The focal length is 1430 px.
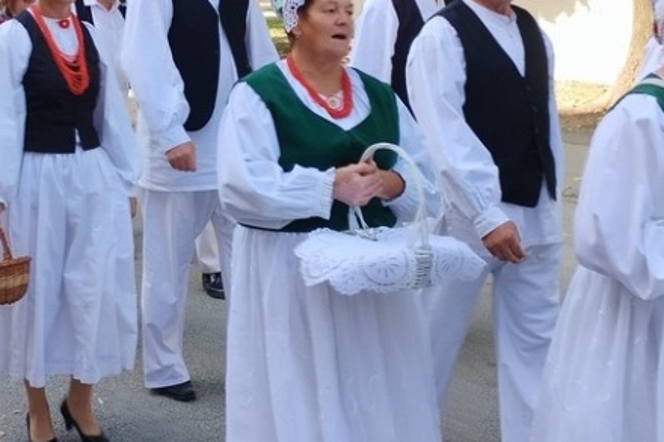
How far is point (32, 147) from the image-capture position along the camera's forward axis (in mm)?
5452

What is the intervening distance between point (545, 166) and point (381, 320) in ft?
4.41

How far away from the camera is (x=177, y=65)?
6.38m

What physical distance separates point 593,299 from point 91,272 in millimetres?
2435

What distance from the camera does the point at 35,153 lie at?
17.9ft

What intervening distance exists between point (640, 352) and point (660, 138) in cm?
50

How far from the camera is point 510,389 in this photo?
17.0 feet

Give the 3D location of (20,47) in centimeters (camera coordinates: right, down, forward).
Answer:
(-118, -66, 533)

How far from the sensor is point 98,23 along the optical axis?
871 cm

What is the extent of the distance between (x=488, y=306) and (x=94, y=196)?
3.19 metres

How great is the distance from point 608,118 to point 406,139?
2.99 ft

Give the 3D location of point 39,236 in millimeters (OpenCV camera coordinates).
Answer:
(-1118, 59, 5422)

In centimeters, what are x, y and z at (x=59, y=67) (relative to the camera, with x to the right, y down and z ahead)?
(-104, -59, 539)

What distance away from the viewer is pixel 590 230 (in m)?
3.45

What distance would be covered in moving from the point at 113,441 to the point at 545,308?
1.80 metres

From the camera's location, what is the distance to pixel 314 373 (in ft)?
13.4

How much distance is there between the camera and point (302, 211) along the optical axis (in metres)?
3.97

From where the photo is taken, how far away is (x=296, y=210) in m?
3.97
